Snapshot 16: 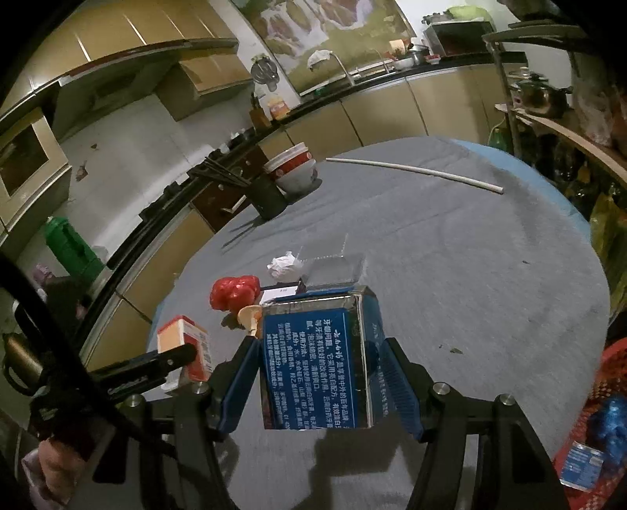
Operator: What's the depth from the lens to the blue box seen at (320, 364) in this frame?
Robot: Approximately 4.0 inches.
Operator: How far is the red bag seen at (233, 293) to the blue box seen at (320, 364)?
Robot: That's roughly 9.2 inches.
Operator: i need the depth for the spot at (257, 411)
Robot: The depth is 8.7 inches.
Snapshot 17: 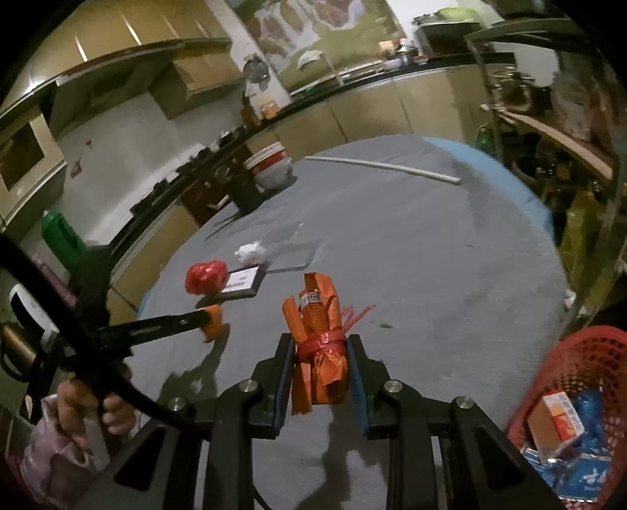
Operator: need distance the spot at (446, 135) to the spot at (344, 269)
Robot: About 56.8 inches apart.
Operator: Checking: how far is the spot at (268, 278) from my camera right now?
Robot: Roughly 13.4 inches from the viewpoint.
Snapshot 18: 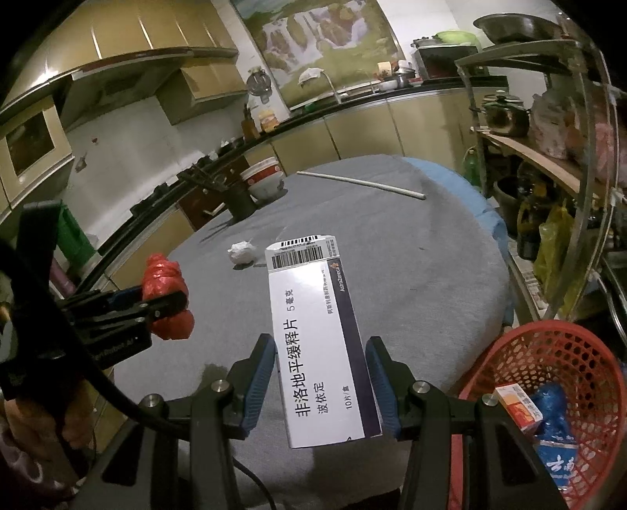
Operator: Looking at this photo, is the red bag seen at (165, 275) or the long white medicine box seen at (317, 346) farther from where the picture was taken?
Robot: The red bag is the farther one.
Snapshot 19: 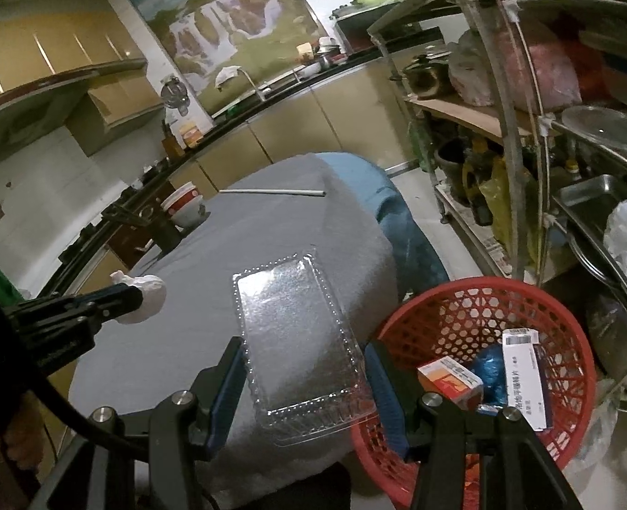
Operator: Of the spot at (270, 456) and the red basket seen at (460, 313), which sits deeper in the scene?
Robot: The more distant is the red basket seen at (460, 313).
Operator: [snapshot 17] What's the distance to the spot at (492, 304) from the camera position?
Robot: Approximately 6.4 inches.
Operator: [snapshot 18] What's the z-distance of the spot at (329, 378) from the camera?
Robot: It's about 4.3 inches away.
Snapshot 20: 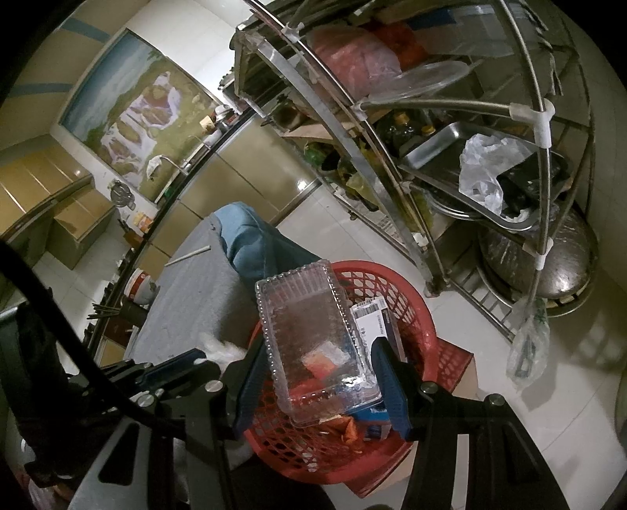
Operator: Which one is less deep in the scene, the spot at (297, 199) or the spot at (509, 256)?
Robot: Closer: the spot at (509, 256)
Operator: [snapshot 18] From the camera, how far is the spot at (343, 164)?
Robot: Roughly 26.9 inches from the viewpoint.
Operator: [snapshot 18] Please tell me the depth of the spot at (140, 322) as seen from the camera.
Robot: Depth: 4.7 inches.
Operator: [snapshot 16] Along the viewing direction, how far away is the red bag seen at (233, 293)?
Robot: 12.1 inches from the camera.
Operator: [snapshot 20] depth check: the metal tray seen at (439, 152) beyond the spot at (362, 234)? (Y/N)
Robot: N
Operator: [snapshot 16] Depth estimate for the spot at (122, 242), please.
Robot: It's about 37.8 inches away.
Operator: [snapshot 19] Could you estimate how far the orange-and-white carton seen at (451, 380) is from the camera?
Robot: That's 10.4 inches.
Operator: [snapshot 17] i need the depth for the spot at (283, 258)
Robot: Roughly 14.1 inches.
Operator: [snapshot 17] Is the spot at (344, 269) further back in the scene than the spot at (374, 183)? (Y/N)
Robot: N
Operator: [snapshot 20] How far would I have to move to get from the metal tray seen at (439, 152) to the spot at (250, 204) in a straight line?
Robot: Somewhere around 57.6 inches.
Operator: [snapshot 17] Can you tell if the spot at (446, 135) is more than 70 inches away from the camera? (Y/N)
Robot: N
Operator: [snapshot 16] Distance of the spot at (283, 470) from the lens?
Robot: It's roughly 6.4 inches from the lens.
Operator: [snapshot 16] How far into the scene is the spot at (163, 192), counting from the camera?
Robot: Close to 34.9 inches.
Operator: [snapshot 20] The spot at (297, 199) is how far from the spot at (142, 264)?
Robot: Just about 49.0 inches.
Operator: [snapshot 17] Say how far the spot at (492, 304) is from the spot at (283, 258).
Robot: approx 11.1 inches
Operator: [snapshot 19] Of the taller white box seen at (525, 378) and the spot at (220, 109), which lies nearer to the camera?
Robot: That's the taller white box seen at (525, 378).
